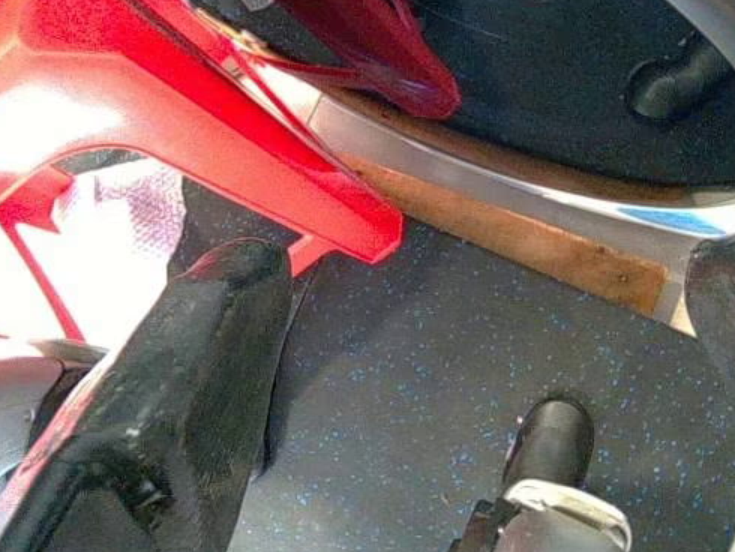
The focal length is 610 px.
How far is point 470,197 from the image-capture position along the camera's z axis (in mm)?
700

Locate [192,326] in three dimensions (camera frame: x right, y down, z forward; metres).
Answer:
(-0.020, 0.006, 0.070)

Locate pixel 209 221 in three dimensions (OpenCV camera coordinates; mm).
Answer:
(-183, -65, 712)

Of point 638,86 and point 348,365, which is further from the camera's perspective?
point 348,365

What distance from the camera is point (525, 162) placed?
1.862ft

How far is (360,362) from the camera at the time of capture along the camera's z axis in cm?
65.6

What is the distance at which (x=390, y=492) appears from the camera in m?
0.64

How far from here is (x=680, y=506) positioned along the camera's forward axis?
57.4cm

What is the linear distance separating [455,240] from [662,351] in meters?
0.23

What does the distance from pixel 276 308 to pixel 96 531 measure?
0.04 metres

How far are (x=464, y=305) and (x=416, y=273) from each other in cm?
6.1

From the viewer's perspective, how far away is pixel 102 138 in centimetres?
31.5

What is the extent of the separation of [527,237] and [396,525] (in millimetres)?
337

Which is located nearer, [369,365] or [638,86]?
[638,86]

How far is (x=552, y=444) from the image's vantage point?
57.9cm

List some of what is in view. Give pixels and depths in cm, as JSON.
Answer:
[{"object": "red stool", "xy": [135, 81], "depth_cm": 30.1}]

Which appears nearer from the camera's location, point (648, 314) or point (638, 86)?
point (638, 86)

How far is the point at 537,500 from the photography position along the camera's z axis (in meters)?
0.29
